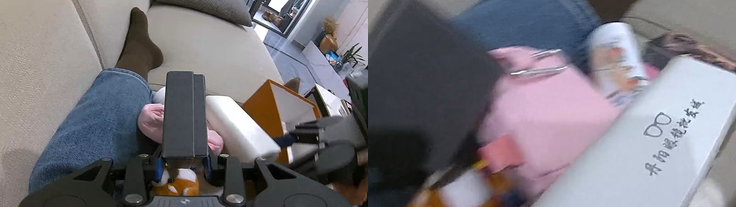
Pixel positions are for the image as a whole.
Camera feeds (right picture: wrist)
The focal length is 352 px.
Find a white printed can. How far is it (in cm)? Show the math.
Location: (617, 56)
Opposite edges: (591, 70), (641, 54)
Size in pixels = √((641 − 591)² + (70 − 54)²) = 52 px
True size ≈ 4.4 cm
Distance = focal length × true size ÷ size in pixels = 352 × 4.4 ÷ 52 = 29.8 cm
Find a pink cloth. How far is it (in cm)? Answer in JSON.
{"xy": [543, 116], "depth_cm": 20.1}
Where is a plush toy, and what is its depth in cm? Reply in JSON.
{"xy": [459, 204], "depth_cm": 19.2}
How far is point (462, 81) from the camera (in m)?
0.17
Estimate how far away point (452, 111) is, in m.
0.17
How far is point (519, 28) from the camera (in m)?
0.27
